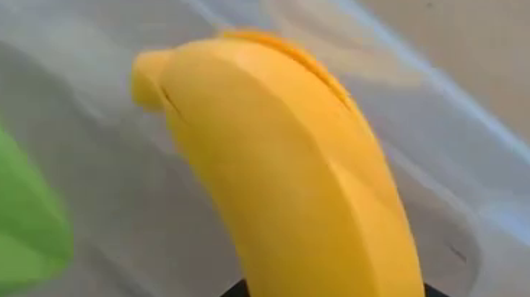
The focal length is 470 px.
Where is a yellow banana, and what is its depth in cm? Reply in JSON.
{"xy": [276, 143], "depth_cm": 7.9}
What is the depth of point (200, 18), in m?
0.133
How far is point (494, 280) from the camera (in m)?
0.132
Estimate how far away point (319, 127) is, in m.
0.082
